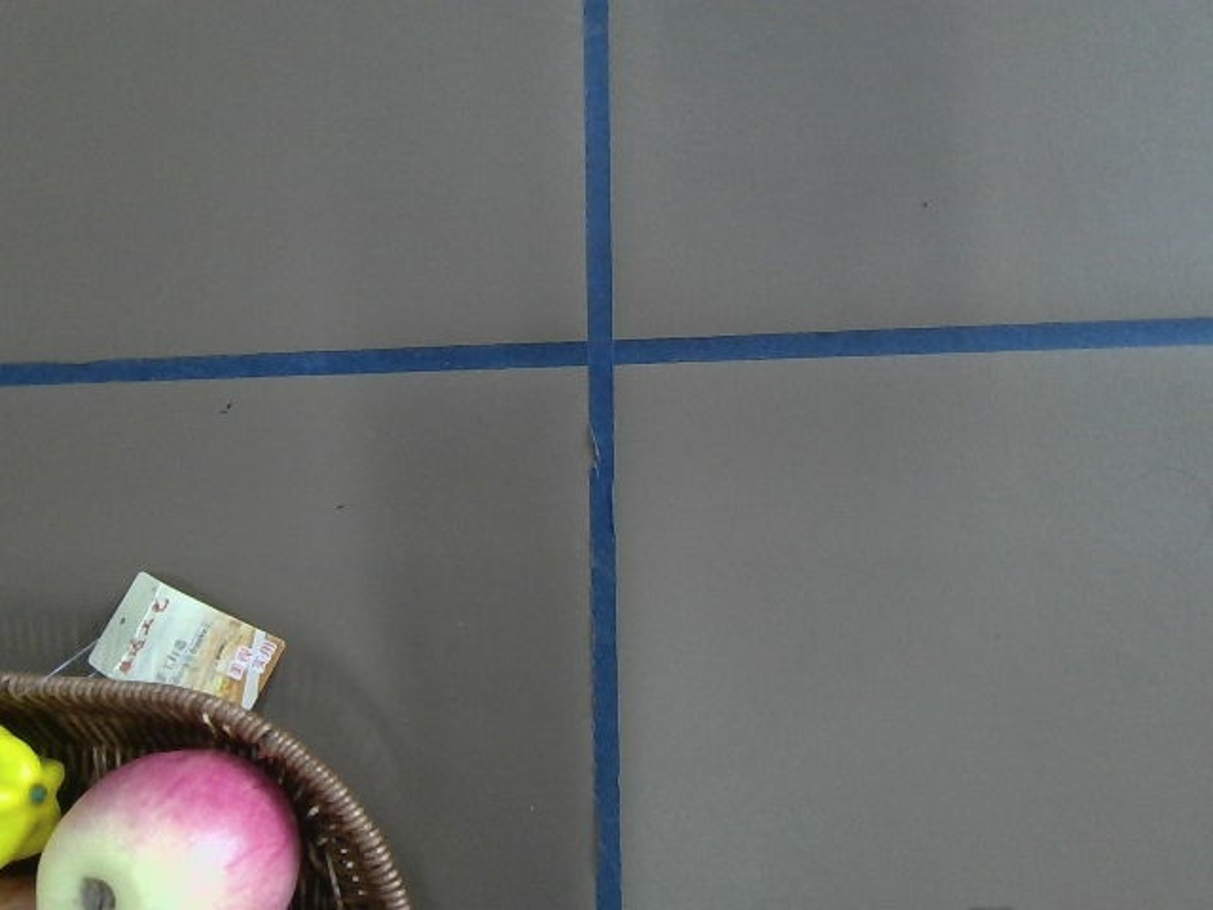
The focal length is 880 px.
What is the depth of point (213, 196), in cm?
37.3
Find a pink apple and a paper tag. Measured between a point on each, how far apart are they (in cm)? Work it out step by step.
Pink apple: at (186, 829), depth ≈ 29.3 cm
Paper tag: at (162, 636), depth ≈ 35.9 cm
Gap in the image plane ≈ 6.6 cm
Depth gap = 35.9 - 29.3 = 6.6 cm
Total distance = √(gap in the image plane² + depth gap²) = √(6.6² + 6.6²) = 9.3 cm
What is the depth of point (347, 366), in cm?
36.5
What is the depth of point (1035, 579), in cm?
33.1
